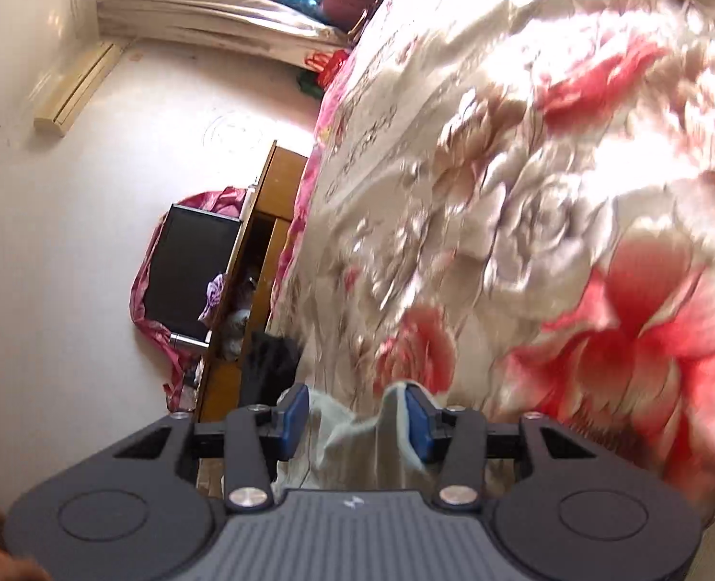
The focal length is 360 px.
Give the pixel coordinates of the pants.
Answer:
[358, 441]

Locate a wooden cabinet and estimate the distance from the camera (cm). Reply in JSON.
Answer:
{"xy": [257, 254], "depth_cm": 148.6}

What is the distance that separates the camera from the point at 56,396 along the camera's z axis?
1275mm

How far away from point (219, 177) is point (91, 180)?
79.6 centimetres

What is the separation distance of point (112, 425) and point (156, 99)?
76.97 inches

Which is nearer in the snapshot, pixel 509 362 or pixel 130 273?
pixel 509 362

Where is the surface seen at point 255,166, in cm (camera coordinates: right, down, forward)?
(-60.1, -74.5, 198.1)

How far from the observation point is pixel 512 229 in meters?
0.168

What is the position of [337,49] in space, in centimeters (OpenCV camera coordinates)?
(-11.2, -144.3, 178.1)

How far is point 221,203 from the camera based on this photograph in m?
1.761

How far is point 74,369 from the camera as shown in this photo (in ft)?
4.433

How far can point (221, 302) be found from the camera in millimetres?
1339

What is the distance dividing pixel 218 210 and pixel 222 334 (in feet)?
2.441

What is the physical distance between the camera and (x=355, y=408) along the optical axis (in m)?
0.250

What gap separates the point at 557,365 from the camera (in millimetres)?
119

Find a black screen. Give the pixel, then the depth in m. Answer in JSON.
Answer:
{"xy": [190, 269], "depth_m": 1.594}

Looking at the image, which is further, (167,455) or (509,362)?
(509,362)

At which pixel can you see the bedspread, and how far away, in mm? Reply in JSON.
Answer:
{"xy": [549, 226], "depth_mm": 145}

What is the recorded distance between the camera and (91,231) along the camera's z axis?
1520 mm

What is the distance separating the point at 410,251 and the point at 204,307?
4.917 feet

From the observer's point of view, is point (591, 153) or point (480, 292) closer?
point (591, 153)
